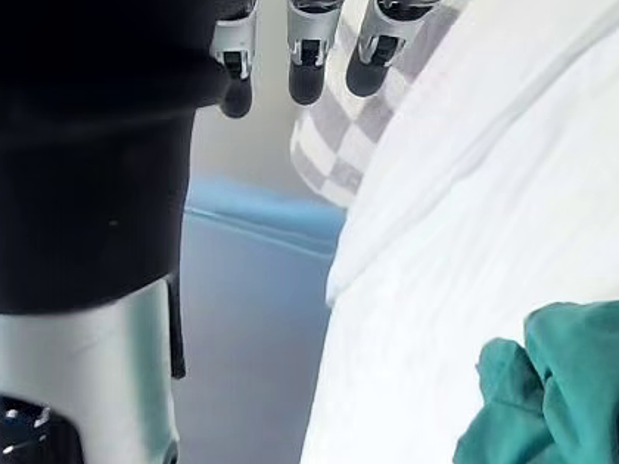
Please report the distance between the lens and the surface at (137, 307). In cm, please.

about 6.6 centimeters

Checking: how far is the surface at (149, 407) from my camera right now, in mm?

about 72 millimeters

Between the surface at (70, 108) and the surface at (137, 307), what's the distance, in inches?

about 1.2 inches

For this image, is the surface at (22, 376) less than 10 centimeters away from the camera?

yes

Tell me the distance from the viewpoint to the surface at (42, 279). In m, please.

about 0.057 meters

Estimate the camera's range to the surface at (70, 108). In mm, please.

about 49 millimeters

